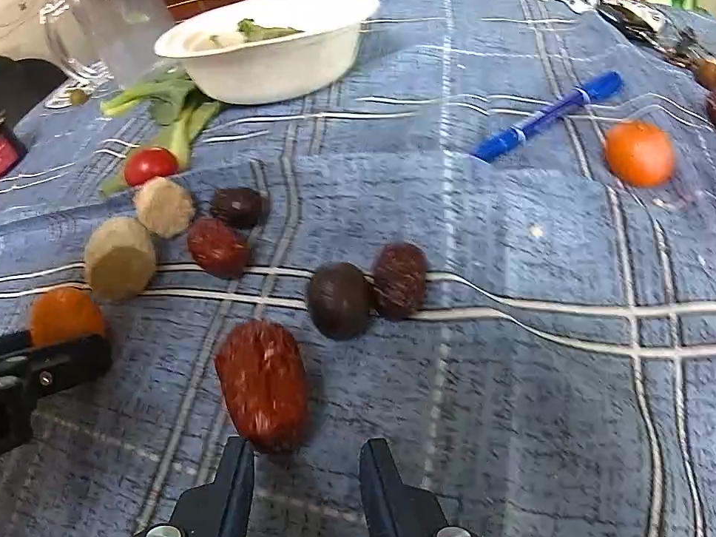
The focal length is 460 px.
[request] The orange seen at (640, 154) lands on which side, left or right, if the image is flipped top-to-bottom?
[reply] right
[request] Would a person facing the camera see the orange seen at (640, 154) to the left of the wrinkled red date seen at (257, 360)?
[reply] yes
